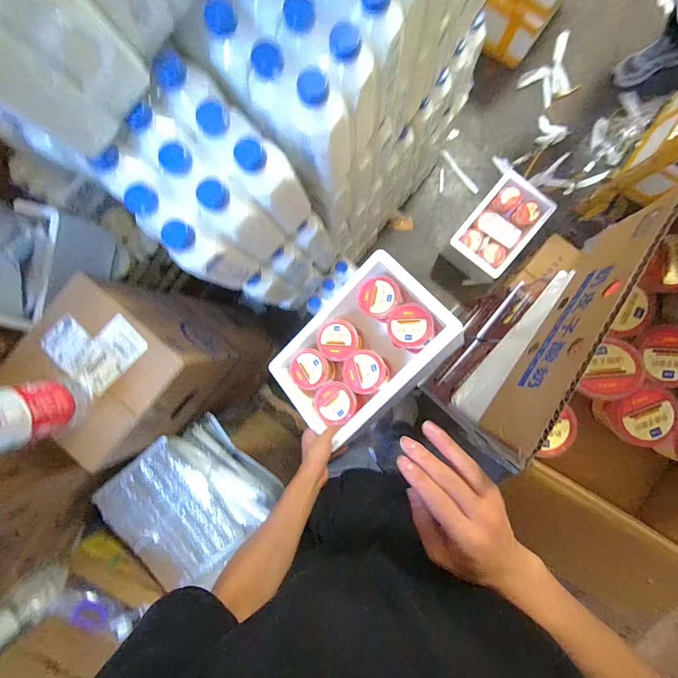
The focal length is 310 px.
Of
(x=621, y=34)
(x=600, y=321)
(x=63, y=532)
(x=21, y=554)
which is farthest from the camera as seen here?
(x=621, y=34)

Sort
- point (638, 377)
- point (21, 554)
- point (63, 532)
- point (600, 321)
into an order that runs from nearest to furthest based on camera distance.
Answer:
point (600, 321) < point (638, 377) < point (21, 554) < point (63, 532)

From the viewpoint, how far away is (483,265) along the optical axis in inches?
45.37

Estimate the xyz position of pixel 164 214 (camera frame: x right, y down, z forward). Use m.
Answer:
(-0.240, -0.172, 0.432)

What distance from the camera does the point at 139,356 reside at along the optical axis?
0.566m

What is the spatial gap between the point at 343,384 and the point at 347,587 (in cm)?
32.4

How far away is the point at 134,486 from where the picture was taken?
2.392 ft

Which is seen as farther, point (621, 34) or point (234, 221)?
point (621, 34)

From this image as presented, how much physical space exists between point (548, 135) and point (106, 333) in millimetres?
1669

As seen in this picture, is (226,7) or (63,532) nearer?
(226,7)

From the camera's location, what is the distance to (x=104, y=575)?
0.775 metres

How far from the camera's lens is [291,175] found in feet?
1.477

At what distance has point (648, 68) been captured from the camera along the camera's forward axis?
1.182m

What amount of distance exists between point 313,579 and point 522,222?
1.298 metres

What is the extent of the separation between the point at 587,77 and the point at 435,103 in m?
0.996

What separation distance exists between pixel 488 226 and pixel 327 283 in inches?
26.83

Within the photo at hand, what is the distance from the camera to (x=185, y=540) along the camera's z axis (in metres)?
0.717

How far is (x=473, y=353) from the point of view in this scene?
2.757 feet

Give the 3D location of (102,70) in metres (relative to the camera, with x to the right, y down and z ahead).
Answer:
(-0.260, -0.297, 0.346)

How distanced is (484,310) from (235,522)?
896 mm

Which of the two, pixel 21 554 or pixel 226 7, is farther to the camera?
pixel 21 554

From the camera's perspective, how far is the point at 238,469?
777mm

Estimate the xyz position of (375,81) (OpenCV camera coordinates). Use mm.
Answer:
(54, -378, 457)
